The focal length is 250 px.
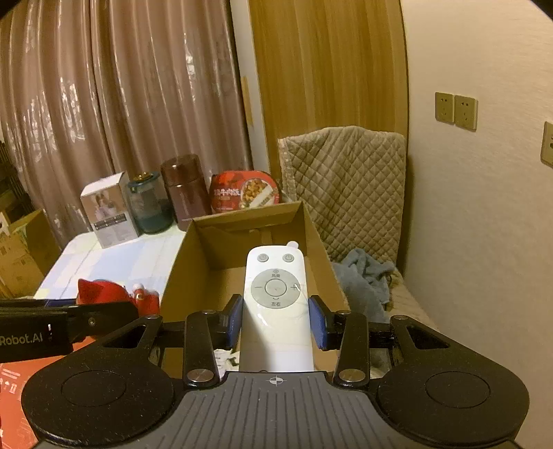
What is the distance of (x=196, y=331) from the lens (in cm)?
8.0

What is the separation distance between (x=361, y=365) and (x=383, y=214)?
83.6 cm

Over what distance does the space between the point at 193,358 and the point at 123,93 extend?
5.460 feet

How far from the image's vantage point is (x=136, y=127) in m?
1.29

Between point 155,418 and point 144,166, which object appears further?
point 144,166

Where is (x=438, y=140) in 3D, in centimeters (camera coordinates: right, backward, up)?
(49.8, -63.5, 30.2)

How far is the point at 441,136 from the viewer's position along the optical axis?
0.62m

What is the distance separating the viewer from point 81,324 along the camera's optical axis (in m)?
0.10

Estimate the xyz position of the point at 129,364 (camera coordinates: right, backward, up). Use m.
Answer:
(-0.039, -0.055, -0.033)

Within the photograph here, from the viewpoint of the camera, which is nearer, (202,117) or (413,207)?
(413,207)

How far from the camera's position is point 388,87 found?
677mm

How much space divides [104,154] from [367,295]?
1639 millimetres

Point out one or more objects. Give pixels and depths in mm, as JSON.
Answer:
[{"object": "quilted chair", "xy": [349, 180], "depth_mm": 756}, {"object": "white remote control", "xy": [275, 304], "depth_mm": 140}, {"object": "toy", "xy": [104, 292], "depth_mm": 140}]

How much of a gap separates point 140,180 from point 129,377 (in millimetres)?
710

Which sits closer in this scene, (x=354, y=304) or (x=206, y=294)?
(x=206, y=294)

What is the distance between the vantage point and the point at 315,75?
2.082 ft

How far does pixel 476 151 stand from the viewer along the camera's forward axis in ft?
1.62

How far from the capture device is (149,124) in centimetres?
135.7
